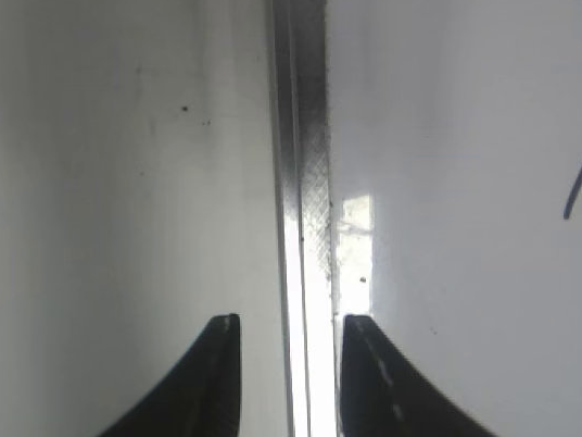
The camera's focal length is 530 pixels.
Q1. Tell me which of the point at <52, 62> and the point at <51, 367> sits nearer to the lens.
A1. The point at <52, 62>

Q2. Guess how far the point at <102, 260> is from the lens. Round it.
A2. 0.20 m

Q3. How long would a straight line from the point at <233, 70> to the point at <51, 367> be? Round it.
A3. 0.14 m

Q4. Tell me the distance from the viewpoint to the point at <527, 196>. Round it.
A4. 0.20 m

